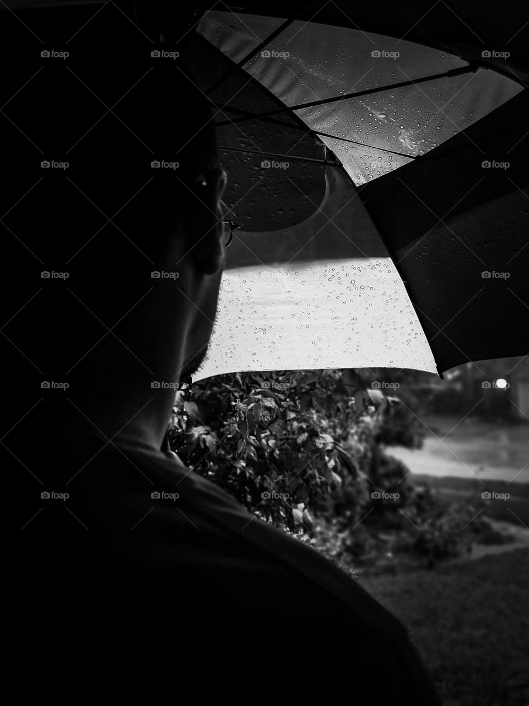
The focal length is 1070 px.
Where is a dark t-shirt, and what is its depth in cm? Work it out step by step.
Location: (184, 594)
Opposite edges: (7, 530), (427, 678)
Apparent size = √((427 − 7)² + (678 − 530)²) = 445 px
Physical size ≈ 32.0 cm
Distance from the camera = focal length × physical size ÷ apparent size = 1070 × 32.0 ÷ 445 = 76.9 cm
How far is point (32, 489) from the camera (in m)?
0.81
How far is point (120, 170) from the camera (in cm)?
88.9
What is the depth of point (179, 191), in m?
0.90
